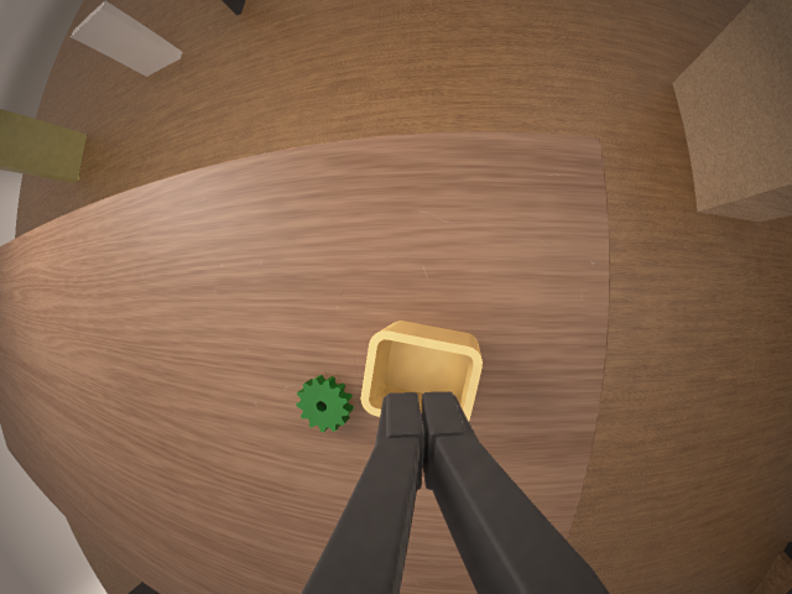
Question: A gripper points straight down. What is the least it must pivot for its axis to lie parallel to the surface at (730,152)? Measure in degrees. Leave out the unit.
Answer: 0

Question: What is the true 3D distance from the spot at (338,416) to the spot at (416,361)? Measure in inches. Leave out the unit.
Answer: 3.1

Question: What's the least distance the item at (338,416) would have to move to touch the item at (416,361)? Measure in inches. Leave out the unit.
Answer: 1.1

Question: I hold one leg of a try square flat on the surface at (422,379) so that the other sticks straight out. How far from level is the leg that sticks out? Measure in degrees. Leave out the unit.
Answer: 90

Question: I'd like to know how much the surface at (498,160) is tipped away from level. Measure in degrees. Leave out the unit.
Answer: 0

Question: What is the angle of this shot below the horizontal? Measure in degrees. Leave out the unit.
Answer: 78

